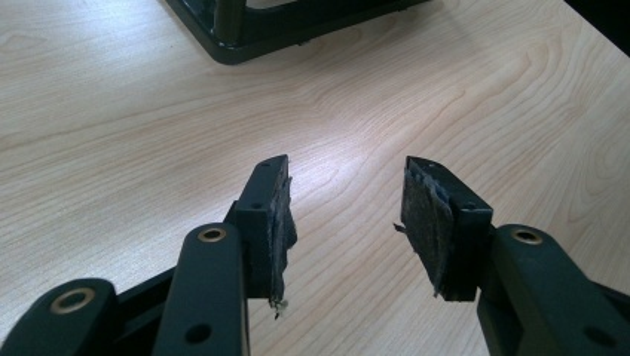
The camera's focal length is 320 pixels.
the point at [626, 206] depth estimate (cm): 27.3
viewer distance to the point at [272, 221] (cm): 8.2
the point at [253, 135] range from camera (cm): 19.0
